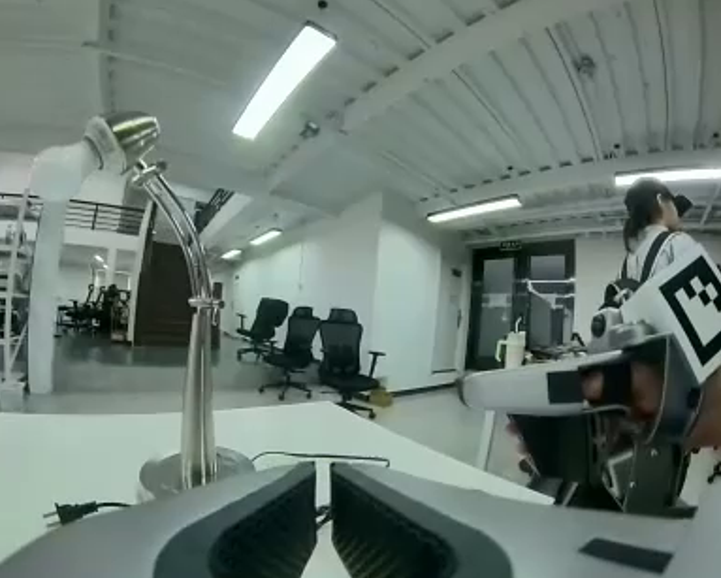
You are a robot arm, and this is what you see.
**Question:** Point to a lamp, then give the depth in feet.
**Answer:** (198, 358), 0.9 ft

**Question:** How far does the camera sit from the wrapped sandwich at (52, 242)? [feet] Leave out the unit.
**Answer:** not in the image

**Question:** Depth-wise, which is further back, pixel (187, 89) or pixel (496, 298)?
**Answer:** pixel (496, 298)

